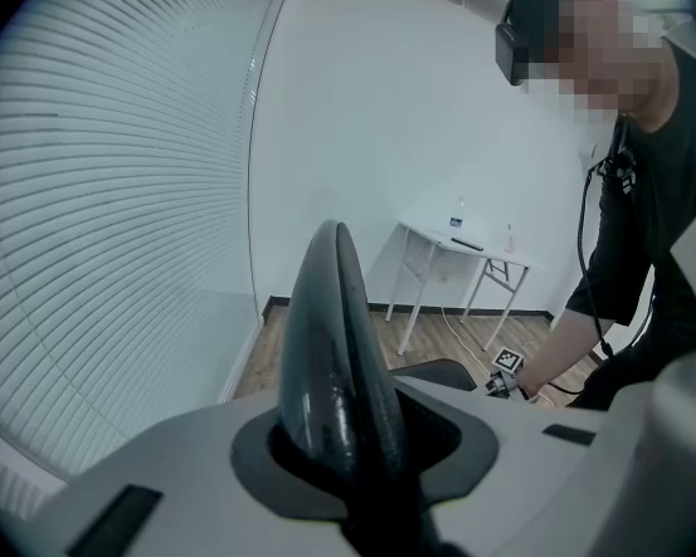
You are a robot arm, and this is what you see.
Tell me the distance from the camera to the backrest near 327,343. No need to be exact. Roughly 7 cm.
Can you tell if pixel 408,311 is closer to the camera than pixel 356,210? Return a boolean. False
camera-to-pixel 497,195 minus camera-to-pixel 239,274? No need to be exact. Around 30 cm deeper.
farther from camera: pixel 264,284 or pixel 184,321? I think pixel 264,284.
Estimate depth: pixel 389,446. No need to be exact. 6 cm or so.
